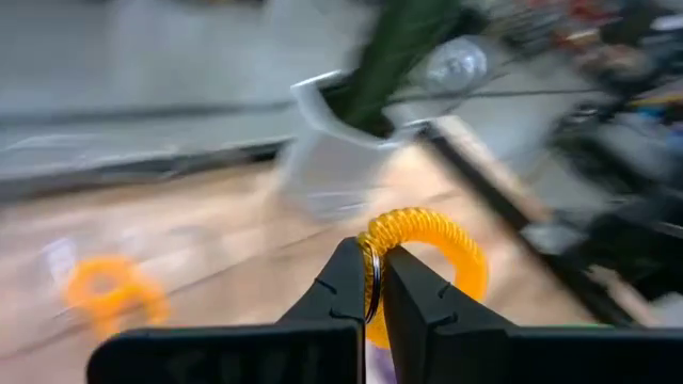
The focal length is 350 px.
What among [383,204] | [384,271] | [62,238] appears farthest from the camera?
[383,204]

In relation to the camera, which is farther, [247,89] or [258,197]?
[247,89]

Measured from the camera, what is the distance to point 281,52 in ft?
9.099

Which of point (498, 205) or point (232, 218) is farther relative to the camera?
point (498, 205)

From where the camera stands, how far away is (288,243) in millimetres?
434

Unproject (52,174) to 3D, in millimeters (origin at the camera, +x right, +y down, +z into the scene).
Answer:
(-306, -22, 359)

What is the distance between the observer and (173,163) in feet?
1.428

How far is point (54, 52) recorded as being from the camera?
1.660m

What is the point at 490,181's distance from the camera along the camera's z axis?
75.8cm

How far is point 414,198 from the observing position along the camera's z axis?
0.618 metres

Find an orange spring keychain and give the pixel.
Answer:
[429, 254]

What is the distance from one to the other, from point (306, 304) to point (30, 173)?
43.1 cm

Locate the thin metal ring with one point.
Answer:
(376,276)

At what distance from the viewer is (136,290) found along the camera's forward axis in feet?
1.046

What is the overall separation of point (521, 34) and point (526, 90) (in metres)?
0.532

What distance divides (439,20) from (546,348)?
1.132ft

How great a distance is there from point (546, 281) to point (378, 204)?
0.337m

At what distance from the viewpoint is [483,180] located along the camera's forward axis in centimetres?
74.7

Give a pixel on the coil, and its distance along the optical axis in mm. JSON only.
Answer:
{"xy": [454, 240], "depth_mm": 108}

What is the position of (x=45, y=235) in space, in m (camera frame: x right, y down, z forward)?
(-0.279, 0.037, 0.319)
